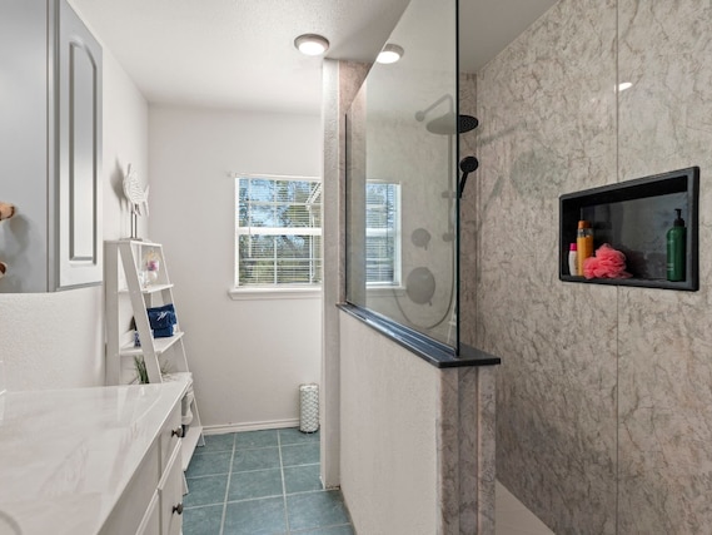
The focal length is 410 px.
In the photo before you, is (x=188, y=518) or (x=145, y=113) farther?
(x=145, y=113)

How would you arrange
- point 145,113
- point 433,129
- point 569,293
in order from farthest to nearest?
point 145,113
point 569,293
point 433,129

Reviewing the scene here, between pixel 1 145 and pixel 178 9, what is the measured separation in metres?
1.27

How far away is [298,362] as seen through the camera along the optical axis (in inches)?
128

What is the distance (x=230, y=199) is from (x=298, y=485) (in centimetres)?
204

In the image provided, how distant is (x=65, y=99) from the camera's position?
3.41ft

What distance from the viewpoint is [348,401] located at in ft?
6.89

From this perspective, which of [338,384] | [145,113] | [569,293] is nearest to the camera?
[569,293]

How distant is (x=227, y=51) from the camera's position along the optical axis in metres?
2.22

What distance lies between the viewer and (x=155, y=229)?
119 inches

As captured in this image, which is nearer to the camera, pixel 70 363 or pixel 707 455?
pixel 707 455

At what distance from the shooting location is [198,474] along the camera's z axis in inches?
99.0

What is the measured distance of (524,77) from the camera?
2.18 meters

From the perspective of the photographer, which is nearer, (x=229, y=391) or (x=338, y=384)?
(x=338, y=384)

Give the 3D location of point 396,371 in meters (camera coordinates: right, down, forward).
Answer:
(0.13, 0.35, 1.36)

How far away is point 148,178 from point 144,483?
2.49 meters

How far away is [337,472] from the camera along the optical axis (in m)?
2.37

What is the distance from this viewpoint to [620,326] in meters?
1.60

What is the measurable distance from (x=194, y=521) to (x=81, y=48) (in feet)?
6.92

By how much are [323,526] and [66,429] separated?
4.62 ft

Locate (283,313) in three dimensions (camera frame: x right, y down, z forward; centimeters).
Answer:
(-58, 37, 324)

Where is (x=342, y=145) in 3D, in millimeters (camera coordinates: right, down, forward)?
(-80, -694, 2341)

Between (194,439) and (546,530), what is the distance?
7.09ft
